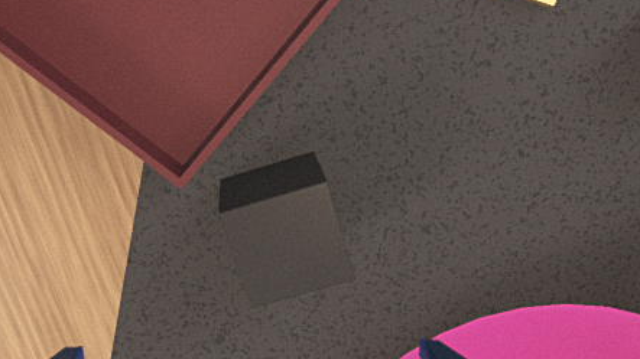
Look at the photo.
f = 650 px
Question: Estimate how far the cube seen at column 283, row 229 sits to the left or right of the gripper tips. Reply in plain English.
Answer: Approximately 0.5 inches right.

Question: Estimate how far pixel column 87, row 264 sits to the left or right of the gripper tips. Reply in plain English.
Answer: Approximately 2.7 inches left.

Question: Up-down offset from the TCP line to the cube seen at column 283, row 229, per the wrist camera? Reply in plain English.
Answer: 0.2 inches up in the tool frame.

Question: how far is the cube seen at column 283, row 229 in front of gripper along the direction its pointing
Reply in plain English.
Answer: It's 2.6 inches.

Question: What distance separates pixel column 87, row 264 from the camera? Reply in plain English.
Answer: About 11.1 inches.

